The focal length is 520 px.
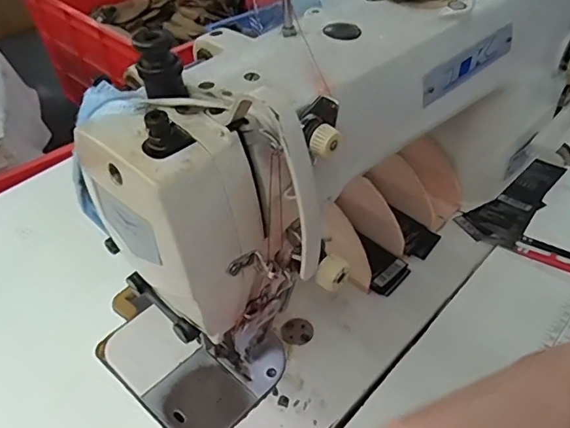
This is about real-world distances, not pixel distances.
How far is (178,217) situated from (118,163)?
34 millimetres

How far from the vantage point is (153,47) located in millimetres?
227

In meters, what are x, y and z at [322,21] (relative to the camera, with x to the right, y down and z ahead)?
(0.021, -0.109, 0.295)

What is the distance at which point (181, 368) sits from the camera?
0.39m

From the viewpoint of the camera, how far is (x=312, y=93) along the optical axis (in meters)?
0.25

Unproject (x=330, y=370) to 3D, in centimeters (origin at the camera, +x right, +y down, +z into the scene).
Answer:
(3.3, 11.3, 37.7)

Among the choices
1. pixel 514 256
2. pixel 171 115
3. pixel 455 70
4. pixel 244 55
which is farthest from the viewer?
pixel 514 256

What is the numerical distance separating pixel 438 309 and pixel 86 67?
1870mm

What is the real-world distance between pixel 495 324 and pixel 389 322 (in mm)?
85

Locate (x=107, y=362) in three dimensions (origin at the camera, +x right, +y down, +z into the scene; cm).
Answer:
(-13.1, 11.0, 39.2)

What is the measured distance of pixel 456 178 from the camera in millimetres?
482

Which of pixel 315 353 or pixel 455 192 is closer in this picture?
pixel 315 353

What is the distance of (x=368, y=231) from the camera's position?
0.46 meters

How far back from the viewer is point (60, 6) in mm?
1796

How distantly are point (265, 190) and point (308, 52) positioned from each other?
7.5cm

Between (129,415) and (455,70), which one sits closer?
(455,70)

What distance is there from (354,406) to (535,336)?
155mm

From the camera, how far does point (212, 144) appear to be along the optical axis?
0.22 m

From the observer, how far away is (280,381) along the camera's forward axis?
373 millimetres

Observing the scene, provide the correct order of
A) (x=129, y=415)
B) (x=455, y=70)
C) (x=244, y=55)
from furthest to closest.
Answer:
(x=129, y=415)
(x=455, y=70)
(x=244, y=55)

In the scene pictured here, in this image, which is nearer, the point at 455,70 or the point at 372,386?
the point at 455,70

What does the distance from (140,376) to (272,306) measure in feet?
0.41

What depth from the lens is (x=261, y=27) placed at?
2.089 ft
